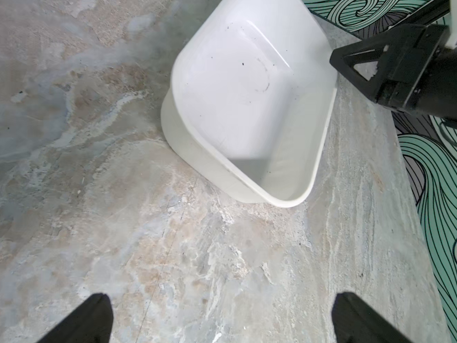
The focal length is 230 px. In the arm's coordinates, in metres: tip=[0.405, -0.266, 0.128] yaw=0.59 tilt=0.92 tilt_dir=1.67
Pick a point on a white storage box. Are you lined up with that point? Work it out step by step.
White storage box: pixel (248, 102)
Where the gripper would land, going straight down: (145, 278)
Gap right in the picture: about 0.110 m
Gap up in the picture: about 0.189 m
Picture right, in the arm's axes = (cos(yaw), sin(yaw)) = (cos(0.59), sin(0.59)) = (0.831, 0.556)
Picture up, in the arm's axes = (-sin(yaw), cos(yaw)) = (-0.556, 0.831)
Move = gap right * picture right + gap up * picture up = 0.110 * (0.831, 0.556) + 0.189 * (-0.556, 0.831) = (-0.014, 0.218) m
New position = tip + move = (0.405, -0.266) + (-0.014, 0.218) = (0.391, -0.048) m
Distance to move = sqrt((-0.014)^2 + 0.218^2) = 0.218 m
Lined up (within 0.02 m)? 0.218 >= 0.02, so no
